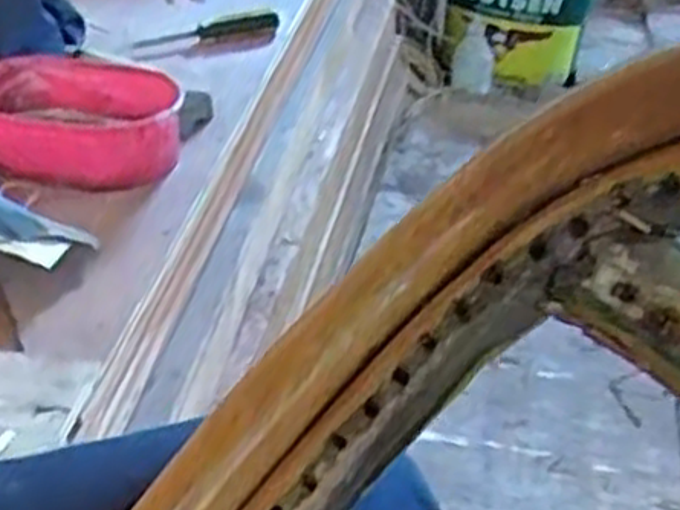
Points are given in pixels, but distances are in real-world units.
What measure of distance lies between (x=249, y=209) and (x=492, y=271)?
64.8 centimetres

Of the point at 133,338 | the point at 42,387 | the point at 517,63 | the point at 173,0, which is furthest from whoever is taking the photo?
the point at 517,63

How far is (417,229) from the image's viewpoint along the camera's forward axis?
299mm

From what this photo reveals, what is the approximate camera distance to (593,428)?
105.0cm

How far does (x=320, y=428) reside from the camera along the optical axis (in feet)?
0.952

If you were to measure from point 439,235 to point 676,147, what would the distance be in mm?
71

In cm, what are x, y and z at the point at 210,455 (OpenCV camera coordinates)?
(-3.8, 5.9, 29.7)

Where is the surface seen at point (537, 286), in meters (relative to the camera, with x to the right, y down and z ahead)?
(0.055, 0.009, 0.283)

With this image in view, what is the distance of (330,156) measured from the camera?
116.2 centimetres

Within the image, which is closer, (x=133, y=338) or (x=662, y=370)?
(x=662, y=370)

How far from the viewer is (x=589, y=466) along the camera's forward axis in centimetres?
99.4

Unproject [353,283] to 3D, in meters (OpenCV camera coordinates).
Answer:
(0.004, 0.009, 0.304)

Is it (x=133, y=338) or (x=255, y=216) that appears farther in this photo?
(x=255, y=216)

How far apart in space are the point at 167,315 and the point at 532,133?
48.5cm

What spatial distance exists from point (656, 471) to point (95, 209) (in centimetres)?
59.7

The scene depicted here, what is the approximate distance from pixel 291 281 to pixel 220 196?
0.131m

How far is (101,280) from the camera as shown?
0.700m

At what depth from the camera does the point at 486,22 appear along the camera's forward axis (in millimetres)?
1912

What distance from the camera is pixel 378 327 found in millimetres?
297

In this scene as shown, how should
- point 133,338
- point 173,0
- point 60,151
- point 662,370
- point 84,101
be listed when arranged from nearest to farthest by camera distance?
point 662,370 < point 133,338 < point 60,151 < point 84,101 < point 173,0

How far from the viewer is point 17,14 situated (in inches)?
36.55

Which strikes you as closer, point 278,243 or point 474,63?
point 278,243

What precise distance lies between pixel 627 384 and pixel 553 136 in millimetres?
873
